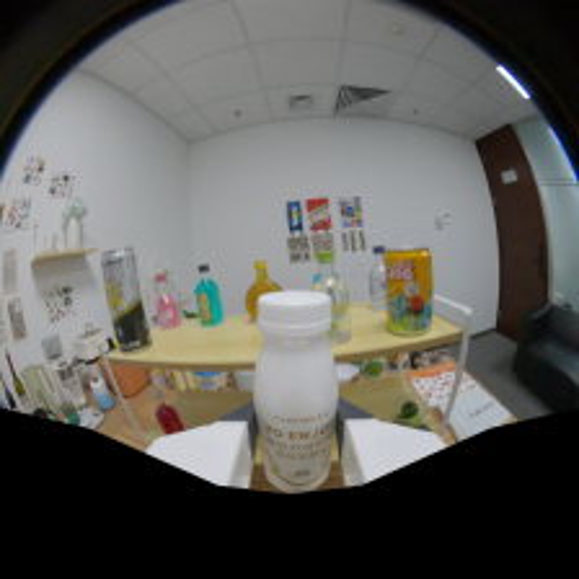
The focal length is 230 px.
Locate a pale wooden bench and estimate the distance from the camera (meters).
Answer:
[233,345], 0.263 meters

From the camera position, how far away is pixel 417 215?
6.181ft

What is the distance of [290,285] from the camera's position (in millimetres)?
2077

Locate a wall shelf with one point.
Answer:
(60, 257)

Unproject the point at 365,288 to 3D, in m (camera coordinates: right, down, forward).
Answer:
(0.712, -0.027, 2.037)

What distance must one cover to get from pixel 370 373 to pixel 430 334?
524 millimetres

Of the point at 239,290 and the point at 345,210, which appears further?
the point at 239,290

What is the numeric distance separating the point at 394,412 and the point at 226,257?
2.00 m

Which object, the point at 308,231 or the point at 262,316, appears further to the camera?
the point at 308,231

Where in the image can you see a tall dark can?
(122, 301)

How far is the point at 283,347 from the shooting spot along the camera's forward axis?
0.10m

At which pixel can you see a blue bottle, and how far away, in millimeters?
(208, 298), 341 millimeters

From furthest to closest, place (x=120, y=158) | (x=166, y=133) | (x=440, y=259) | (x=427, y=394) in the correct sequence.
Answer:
(x=440, y=259)
(x=166, y=133)
(x=120, y=158)
(x=427, y=394)

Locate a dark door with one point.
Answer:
(528, 226)

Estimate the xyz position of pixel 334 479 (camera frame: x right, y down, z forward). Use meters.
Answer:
(0.090, 0.375, 0.322)

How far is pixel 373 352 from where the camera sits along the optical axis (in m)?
0.20

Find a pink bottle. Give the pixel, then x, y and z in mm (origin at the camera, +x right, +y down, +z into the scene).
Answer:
(166,301), at (-215, 18, 354)

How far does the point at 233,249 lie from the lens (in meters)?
2.06

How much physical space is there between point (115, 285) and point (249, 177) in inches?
79.92

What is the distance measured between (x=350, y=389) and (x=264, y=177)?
79.30 inches

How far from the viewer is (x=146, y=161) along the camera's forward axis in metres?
1.23

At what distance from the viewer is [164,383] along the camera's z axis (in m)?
0.73

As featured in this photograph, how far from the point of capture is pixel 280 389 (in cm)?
9.4
